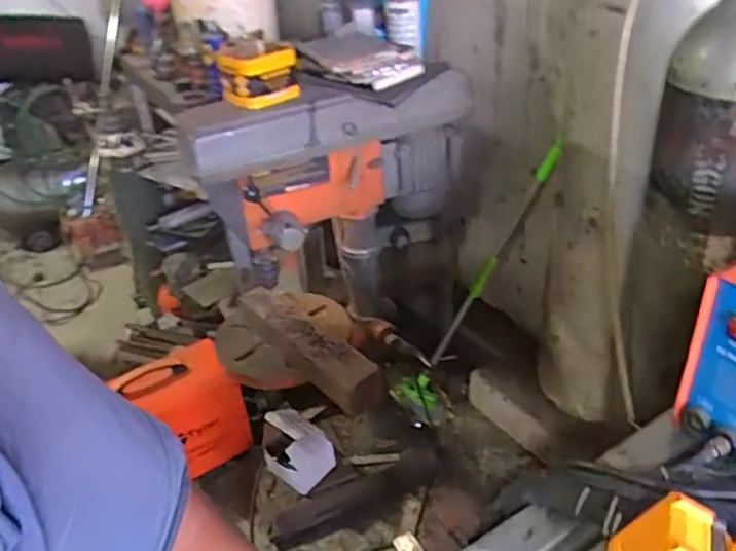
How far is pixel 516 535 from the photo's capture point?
66.1 centimetres

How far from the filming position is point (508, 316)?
2.039 metres

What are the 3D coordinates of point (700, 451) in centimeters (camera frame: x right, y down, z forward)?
(36.8, 19.5, 68.9)

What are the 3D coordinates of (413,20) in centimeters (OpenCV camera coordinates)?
(9.9, -55.2, 134.8)

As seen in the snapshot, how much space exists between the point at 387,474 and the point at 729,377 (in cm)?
116.8

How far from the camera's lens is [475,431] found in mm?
1915

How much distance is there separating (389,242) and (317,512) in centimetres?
84.0

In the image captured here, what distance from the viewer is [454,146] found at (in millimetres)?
1338

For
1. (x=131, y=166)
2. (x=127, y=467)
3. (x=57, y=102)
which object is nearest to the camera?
(x=127, y=467)

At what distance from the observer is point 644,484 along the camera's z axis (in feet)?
2.165

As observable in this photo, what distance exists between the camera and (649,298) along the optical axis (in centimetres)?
109.3

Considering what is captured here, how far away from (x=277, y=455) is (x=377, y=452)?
277 millimetres

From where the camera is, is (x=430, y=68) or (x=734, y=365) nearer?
(x=734, y=365)

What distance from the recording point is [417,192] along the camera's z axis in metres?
1.422

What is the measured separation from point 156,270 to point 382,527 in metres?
1.090

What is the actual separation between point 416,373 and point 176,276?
2.721 feet

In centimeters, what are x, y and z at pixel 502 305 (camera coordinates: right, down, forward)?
(44.0, 9.9, 204.4)

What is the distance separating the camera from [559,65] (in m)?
1.301

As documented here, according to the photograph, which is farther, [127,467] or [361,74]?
[361,74]

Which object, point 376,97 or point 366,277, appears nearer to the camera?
point 376,97

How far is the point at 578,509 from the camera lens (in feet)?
2.167

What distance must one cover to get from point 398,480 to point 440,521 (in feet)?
0.506

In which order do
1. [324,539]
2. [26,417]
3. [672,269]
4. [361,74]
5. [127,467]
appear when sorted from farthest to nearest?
[324,539]
[361,74]
[672,269]
[127,467]
[26,417]
